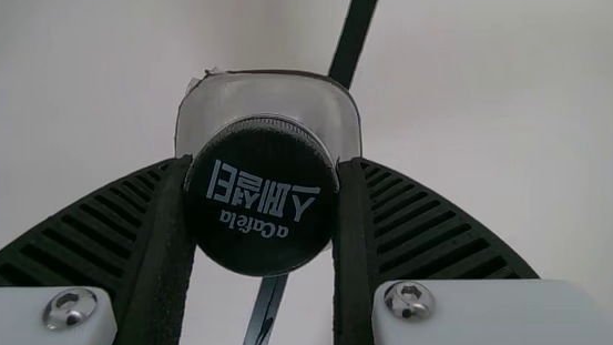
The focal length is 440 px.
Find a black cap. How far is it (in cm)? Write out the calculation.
Location: (263, 180)
Edges: (185, 196), (336, 196)
Apparent size = 336 − 185 = 151 px
True size ≈ 3.7 cm
Distance = focal length × true size ÷ apparent size = 440 × 3.7 ÷ 151 = 10.8 cm
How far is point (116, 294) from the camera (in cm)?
7.3
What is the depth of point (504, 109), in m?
0.34
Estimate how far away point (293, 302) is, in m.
0.33
